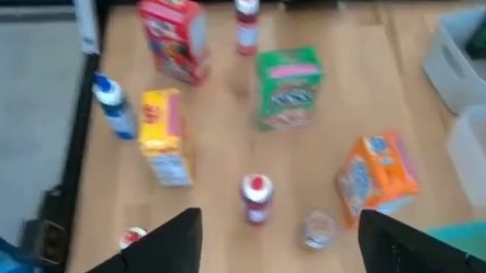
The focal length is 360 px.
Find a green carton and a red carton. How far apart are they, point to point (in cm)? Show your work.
Green carton: pixel (290, 69), depth ≈ 40.9 cm
Red carton: pixel (172, 16), depth ≈ 44.5 cm
Difference across the image ≈ 16.2 cm
Depth difference = 44.5 - 40.9 = 3.6 cm
Total distance = √(difference across the image² + depth difference²) = √(16.2² + 3.6²) = 16.6 cm
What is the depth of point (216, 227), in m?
0.454
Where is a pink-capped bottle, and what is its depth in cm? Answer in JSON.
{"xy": [246, 0], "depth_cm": 49.3}
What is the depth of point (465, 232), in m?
0.408
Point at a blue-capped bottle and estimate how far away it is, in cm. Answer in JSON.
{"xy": [110, 93], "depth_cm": 42.6}
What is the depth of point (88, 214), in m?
0.459
